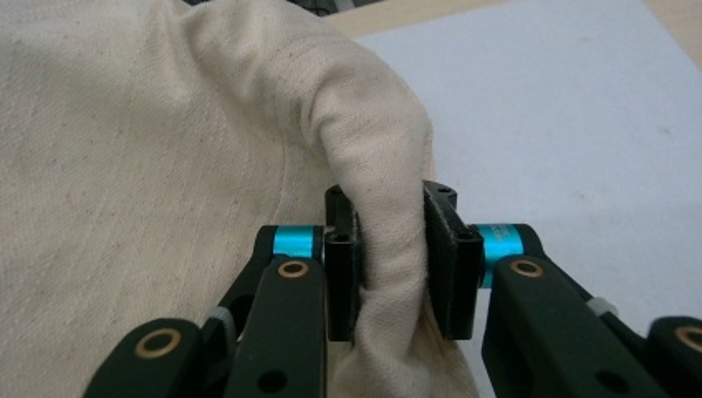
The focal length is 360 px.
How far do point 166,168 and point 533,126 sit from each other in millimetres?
157

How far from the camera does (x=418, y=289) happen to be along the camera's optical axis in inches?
3.32

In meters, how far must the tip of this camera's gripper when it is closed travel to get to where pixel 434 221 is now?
0.027

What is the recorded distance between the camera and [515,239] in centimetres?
7.9

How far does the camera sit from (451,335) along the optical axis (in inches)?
3.20

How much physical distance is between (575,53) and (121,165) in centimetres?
21.3

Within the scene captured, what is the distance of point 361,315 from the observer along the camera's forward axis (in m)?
0.080

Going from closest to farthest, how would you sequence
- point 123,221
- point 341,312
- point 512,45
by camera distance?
1. point 341,312
2. point 123,221
3. point 512,45

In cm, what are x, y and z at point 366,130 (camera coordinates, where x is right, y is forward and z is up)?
(0.4, 10.2, 1.9)

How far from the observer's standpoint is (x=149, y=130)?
13.9cm

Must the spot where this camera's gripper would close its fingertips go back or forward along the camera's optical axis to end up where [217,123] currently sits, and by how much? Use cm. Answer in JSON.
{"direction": "forward", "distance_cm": 2.6}

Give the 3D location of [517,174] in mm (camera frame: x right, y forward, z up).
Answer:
(69, 150, 10)

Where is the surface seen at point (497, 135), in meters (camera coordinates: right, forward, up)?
(0.067, 0.164, 0.029)

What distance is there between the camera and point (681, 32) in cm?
18.5

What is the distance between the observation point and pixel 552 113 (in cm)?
16.2

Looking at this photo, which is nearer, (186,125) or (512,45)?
(186,125)

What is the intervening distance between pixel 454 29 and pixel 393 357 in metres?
0.202

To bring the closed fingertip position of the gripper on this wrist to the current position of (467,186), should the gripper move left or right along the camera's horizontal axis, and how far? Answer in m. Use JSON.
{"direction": "right", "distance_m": 0.041}

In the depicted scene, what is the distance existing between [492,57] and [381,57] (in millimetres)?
64

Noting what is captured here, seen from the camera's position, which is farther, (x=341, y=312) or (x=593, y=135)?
(x=593, y=135)

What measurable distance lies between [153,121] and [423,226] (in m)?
0.112

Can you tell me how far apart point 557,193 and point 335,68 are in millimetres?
99

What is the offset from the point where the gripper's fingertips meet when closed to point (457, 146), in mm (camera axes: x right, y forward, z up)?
(41, 54, 30)

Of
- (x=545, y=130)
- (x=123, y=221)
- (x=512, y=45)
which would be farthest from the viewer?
(x=512, y=45)

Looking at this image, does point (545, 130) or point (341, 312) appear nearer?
point (341, 312)

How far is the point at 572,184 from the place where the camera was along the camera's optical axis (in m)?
0.141

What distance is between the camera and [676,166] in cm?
13.4
